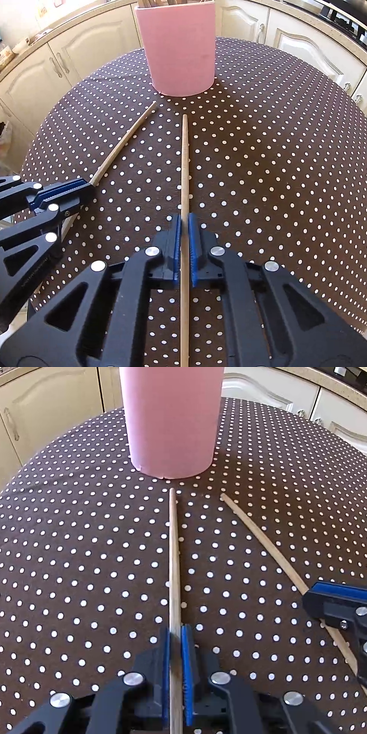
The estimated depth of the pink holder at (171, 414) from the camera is 15.0 cm.
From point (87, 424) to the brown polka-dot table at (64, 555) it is 21.5 cm.
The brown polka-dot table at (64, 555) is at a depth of 15.0 cm.
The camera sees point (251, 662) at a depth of 11.6 cm.
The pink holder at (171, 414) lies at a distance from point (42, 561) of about 14.0 cm.
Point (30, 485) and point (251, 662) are 24.4 cm apart.
